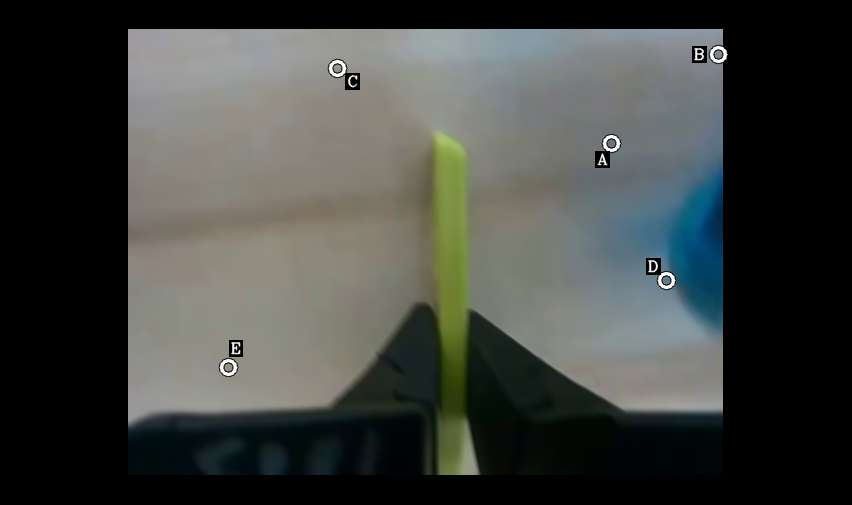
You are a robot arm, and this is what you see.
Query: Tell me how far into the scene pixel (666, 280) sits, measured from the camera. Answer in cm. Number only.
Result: 12.5
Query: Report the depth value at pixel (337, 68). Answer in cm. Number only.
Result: 9.1
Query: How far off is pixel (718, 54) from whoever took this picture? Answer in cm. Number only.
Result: 10.8
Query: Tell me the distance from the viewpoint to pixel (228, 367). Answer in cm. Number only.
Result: 10.6
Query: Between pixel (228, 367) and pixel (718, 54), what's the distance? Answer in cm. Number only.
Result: 15.3
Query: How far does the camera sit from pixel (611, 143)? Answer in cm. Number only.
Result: 10.9
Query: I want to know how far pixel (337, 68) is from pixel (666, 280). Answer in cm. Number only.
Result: 11.0
